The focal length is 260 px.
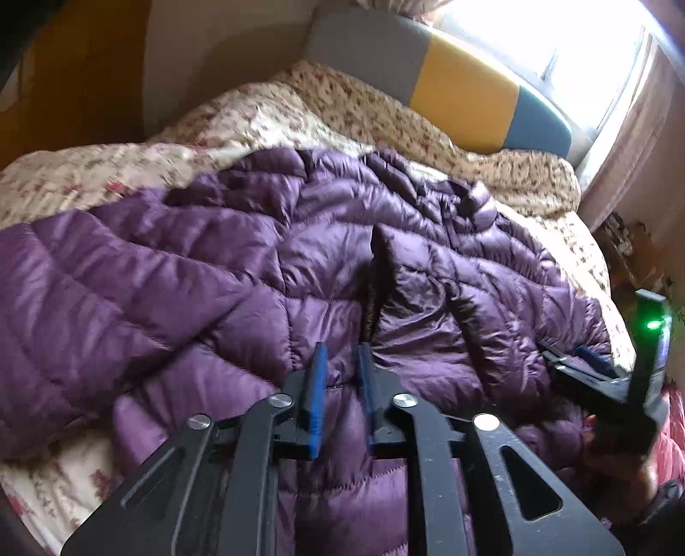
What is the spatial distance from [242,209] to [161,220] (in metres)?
0.059

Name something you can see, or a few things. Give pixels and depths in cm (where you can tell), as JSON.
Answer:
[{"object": "large purple quilted puffer jacket", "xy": [266, 273], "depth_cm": 14.7}, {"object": "bright window", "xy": [556, 51]}, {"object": "wooden door", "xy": [77, 77]}, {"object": "floral cover", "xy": [128, 170], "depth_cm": 19.7}]

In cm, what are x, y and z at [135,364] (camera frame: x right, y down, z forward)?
(-9.4, 3.6, 8.9)

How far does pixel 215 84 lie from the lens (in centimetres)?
86.9

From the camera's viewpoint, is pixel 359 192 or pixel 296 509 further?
pixel 359 192

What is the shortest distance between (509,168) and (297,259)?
97.0 centimetres

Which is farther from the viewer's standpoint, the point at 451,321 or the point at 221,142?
the point at 221,142

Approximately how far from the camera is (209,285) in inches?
4.91

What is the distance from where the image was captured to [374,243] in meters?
0.175

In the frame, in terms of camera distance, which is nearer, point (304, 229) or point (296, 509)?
point (296, 509)

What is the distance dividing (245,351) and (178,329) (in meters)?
0.035

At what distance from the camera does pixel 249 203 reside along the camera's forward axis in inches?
6.76

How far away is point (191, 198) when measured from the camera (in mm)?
165

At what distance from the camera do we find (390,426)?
0.071m

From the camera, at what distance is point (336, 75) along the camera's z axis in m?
0.609

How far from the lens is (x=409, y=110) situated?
25.59 inches

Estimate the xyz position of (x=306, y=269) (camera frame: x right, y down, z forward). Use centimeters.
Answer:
(-2.1, -1.0, 15.8)

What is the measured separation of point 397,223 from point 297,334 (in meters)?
0.137
